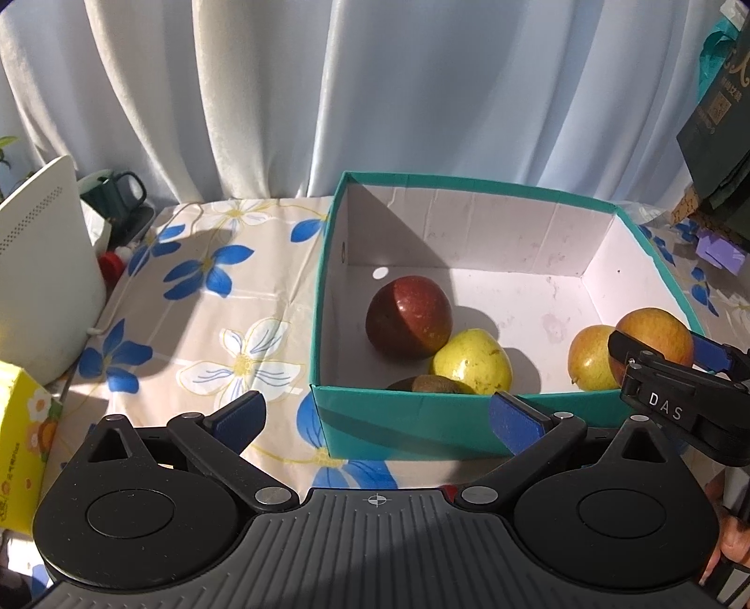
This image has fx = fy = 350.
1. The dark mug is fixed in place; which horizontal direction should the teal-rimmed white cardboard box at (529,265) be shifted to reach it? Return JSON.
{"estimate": "left"}
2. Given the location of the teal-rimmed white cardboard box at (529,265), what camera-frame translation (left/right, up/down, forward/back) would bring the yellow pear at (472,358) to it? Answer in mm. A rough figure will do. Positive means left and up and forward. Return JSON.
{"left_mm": -106, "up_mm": 81, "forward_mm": 134}
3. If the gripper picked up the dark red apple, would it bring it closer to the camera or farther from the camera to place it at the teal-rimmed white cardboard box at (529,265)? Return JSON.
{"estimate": "farther"}
